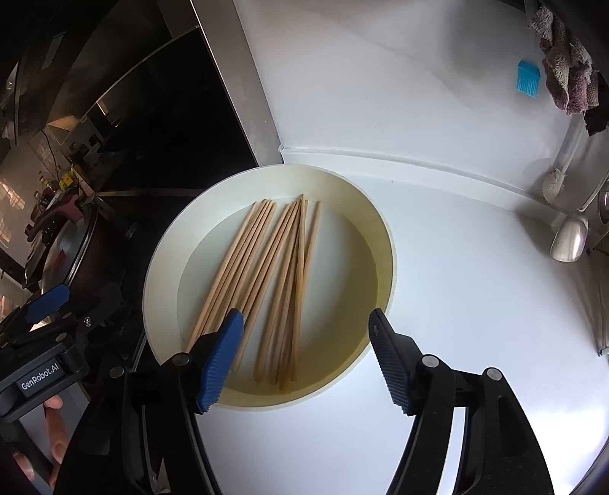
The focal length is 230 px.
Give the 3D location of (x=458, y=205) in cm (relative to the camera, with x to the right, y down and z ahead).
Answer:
(23.8, -8.2, 30.3)

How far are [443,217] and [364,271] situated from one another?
16.2 centimetres

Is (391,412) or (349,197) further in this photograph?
(349,197)

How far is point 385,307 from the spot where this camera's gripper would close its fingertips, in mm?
79

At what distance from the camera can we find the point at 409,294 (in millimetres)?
255

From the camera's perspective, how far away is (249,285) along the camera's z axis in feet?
0.867

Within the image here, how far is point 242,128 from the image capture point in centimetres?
26.5

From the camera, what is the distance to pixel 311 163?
14.84 inches

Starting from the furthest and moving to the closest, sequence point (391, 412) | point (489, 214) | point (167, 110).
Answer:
1. point (489, 214)
2. point (167, 110)
3. point (391, 412)

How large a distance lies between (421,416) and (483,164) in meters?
0.364

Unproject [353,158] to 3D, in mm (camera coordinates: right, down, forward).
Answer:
(73, -156, 341)

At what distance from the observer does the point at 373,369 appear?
0.223 m

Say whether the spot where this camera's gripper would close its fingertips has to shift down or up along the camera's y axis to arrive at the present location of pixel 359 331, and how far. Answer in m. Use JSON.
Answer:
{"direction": "down", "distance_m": 0.038}

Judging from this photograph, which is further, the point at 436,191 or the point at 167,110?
the point at 436,191

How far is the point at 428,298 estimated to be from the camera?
0.248 m

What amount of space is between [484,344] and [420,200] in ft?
0.737

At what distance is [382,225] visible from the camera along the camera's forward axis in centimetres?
21.8

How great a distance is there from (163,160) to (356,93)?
1.192ft

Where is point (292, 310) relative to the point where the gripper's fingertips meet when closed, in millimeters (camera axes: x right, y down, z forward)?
(-16, 20, 118)

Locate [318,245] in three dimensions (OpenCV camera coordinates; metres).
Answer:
(0.015, -0.015, 0.280)

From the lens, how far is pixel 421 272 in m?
0.266

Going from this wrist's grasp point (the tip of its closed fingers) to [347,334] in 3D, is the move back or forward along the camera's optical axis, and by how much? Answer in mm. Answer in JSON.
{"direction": "forward", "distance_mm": 94}

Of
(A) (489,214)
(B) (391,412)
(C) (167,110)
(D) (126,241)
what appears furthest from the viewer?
(D) (126,241)

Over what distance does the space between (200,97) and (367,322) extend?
13.18 inches

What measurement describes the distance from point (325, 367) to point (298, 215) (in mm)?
192

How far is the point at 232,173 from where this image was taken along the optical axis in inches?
13.71

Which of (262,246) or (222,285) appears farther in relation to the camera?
(262,246)
